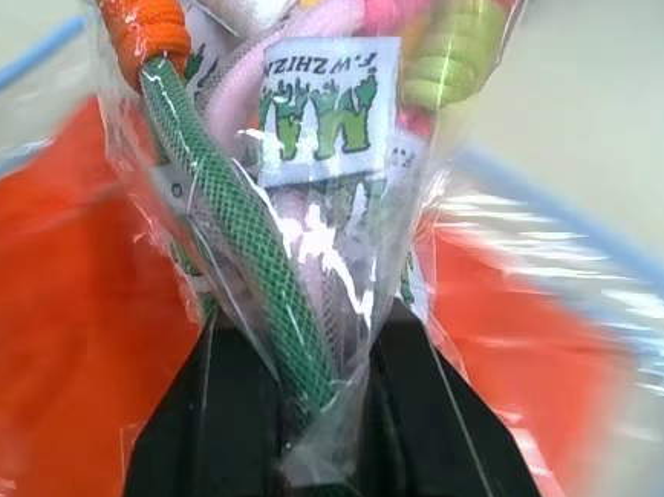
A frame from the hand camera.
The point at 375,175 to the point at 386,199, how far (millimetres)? approx 3 millimetres
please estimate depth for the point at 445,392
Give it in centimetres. Depth: 6.4 centimetres.
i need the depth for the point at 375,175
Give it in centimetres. Somewhere near 7.8 centimetres.
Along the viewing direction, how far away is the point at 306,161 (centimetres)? Its depth is about 7.5 centimetres.
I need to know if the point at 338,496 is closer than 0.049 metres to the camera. No
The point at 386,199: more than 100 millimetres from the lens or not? No
